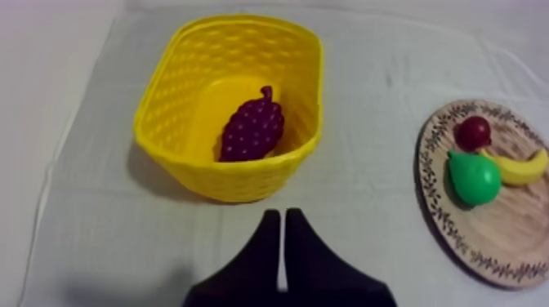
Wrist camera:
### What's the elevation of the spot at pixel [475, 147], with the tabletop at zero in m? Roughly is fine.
around 0.02 meters

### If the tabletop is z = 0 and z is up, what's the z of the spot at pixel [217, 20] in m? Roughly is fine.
around 0.11 meters

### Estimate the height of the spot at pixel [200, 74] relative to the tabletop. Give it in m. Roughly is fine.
around 0.03 meters

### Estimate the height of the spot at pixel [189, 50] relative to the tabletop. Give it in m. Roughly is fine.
around 0.08 meters

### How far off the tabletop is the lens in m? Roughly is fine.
around 0.36 meters

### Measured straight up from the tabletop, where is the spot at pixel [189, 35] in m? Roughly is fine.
around 0.10 meters

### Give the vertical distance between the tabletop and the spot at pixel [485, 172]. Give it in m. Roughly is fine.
around 0.06 meters

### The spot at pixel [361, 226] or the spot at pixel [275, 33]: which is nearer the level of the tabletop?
the spot at pixel [361, 226]

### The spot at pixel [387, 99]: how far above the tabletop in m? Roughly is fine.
around 0.00 meters

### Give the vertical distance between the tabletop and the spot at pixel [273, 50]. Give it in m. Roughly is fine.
around 0.06 meters

